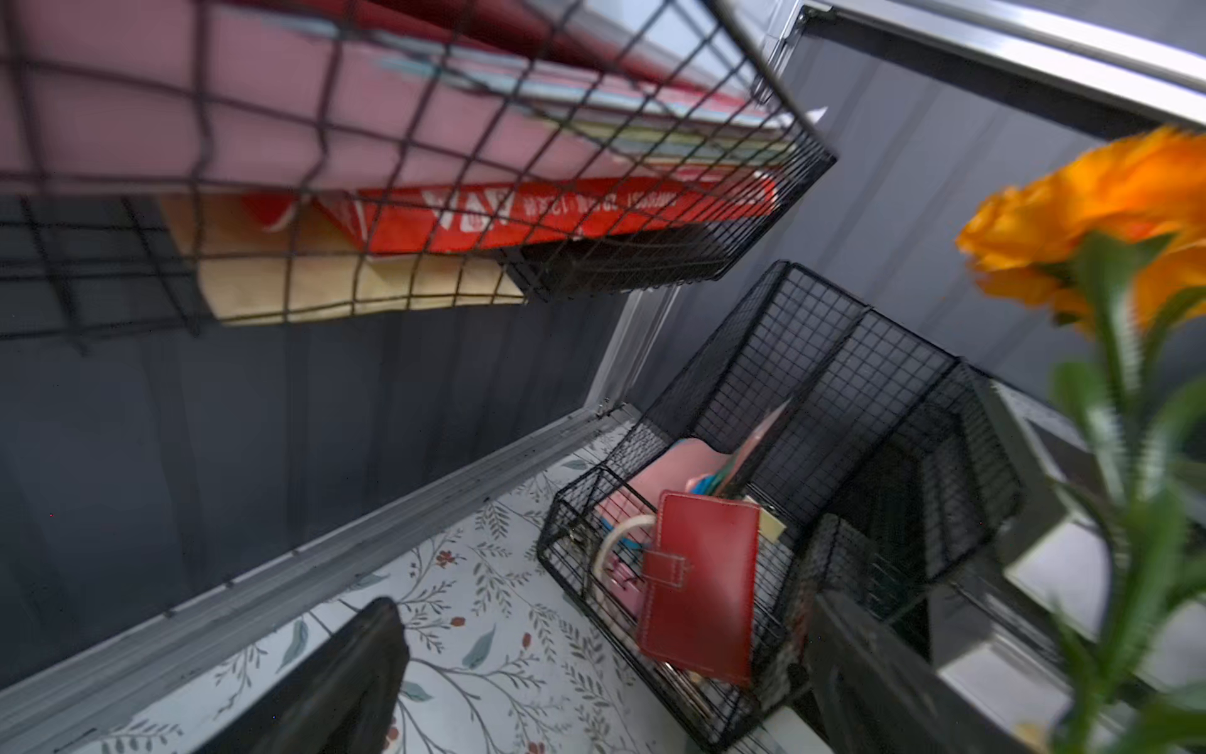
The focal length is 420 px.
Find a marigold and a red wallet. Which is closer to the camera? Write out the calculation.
Marigold: at (1095, 195), depth: about 12.9 cm
Red wallet: at (702, 586), depth: about 28.6 cm
Comparison: 12.9 < 28.6
Answer: marigold
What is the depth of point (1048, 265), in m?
0.146
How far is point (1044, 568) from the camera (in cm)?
19.4
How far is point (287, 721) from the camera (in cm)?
6.2
